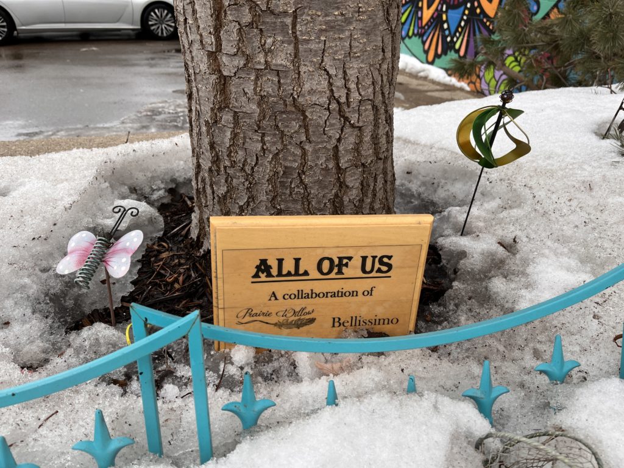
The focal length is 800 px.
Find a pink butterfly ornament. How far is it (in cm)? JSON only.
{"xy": [109, 258], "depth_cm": 112.4}
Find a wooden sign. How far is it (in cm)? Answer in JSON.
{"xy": [319, 273], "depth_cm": 109.9}
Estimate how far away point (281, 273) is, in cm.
109.0
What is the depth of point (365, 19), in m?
1.163
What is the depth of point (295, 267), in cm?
108.8
